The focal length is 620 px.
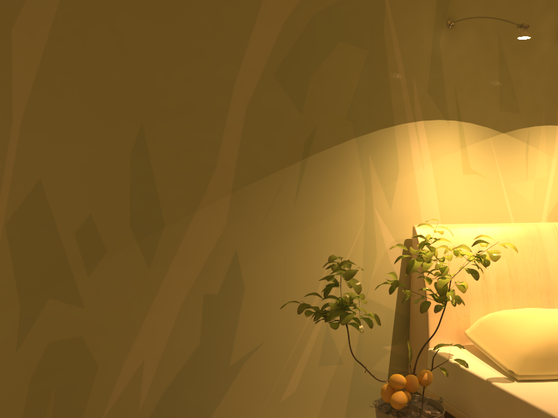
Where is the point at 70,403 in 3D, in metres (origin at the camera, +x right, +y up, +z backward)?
(-0.79, -0.74, -2.38)

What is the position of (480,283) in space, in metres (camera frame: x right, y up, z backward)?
(0.89, -0.33, -2.69)

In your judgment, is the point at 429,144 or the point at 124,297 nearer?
the point at 124,297

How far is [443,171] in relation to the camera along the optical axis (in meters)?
2.79

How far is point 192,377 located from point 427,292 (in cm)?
104

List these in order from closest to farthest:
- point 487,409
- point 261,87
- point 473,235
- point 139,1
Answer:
point 487,409
point 139,1
point 261,87
point 473,235

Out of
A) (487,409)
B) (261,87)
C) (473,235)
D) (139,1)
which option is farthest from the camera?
(473,235)

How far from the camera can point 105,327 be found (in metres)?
2.40

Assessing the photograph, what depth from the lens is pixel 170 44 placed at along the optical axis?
2.40 metres

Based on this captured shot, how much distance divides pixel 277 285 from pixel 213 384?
48cm

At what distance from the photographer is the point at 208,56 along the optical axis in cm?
245

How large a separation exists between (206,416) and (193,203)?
2.86 feet

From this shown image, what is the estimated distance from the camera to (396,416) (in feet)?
7.27

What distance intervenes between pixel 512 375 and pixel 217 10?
1.77 metres

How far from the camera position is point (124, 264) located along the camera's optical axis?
241cm

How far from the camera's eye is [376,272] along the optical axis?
272 cm

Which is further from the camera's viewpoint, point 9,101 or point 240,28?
point 240,28

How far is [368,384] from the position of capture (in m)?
2.74

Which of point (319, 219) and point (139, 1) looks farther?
point (319, 219)

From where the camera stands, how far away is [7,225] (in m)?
2.28

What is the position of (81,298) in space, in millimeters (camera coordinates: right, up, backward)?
(-744, -338, -2367)

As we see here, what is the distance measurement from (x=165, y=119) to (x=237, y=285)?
72 cm

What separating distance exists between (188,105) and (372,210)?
2.96 ft
